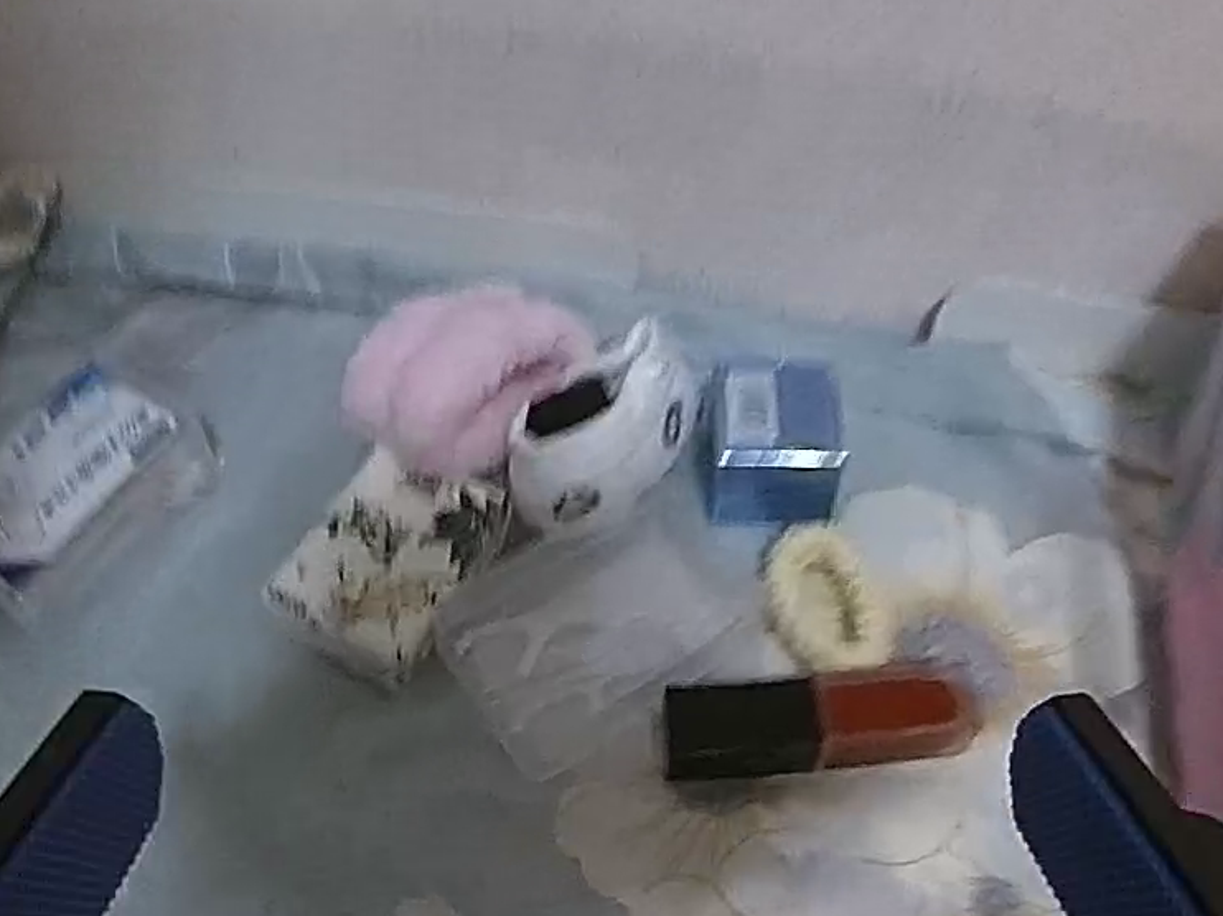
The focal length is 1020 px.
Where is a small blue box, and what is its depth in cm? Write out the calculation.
Pixel: (773, 435)
Opposite edges: (771, 363), (771, 529)
Apparent size = 529 - 363 = 166 px
True size: about 4.8 cm
Depth = focal length * true size / apparent size = 1020 * 4.8 / 166 = 29.5 cm
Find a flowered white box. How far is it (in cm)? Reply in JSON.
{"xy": [386, 582], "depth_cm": 26.8}
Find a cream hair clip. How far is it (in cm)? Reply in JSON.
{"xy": [821, 590], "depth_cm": 27.6}
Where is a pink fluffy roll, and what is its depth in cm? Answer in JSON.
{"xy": [457, 381], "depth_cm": 27.3}
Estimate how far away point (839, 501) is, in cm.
29.5
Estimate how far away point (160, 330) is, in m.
0.357
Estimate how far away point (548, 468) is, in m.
0.269
